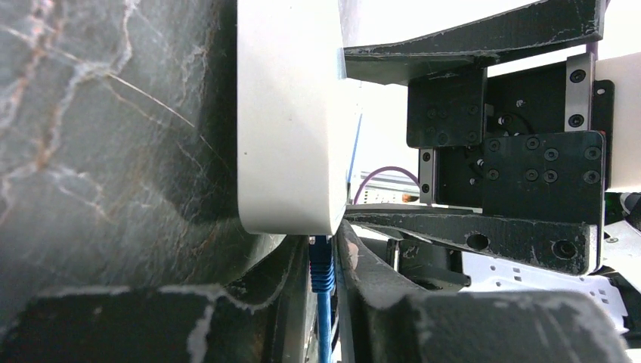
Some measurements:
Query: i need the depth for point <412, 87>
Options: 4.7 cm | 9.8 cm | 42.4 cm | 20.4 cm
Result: 20.4 cm
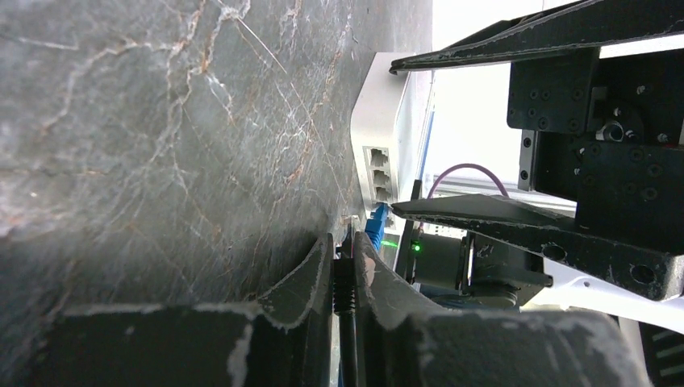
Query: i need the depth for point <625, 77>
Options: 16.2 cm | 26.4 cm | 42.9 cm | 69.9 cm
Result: 16.2 cm
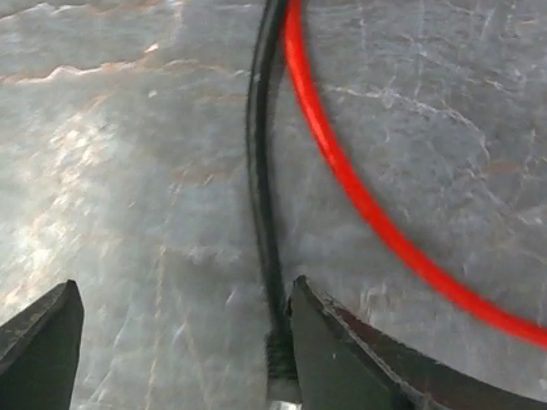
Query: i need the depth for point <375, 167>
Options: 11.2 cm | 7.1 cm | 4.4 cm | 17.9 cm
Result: 17.9 cm
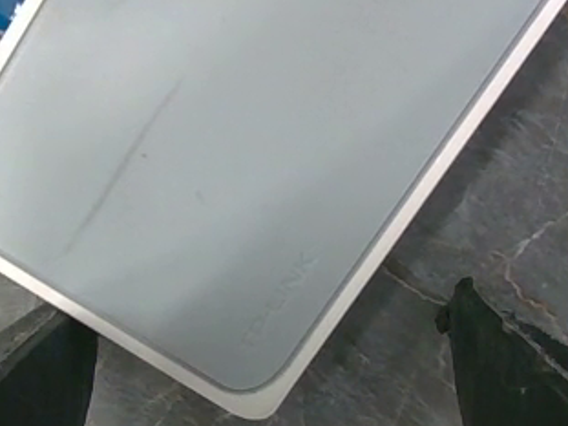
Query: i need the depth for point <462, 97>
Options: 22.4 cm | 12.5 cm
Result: 12.5 cm
